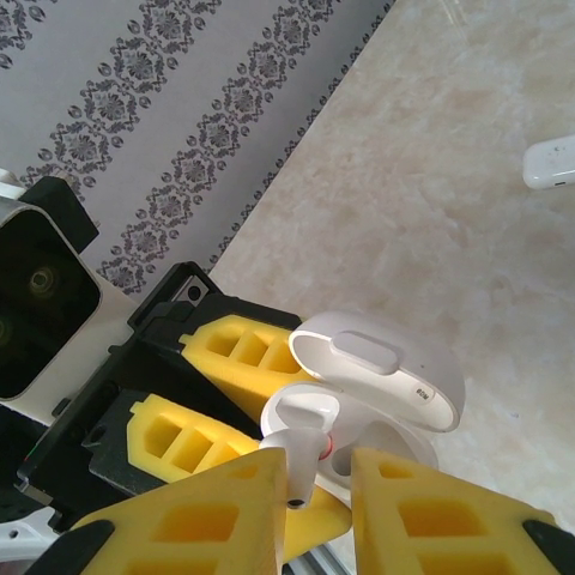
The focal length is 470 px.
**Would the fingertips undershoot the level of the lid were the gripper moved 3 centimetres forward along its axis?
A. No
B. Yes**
A

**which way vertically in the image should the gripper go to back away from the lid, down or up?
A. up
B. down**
B

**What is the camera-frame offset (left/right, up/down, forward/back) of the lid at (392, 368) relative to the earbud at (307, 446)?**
Right by 1.9 centimetres, up by 1.6 centimetres, forward by 0.4 centimetres

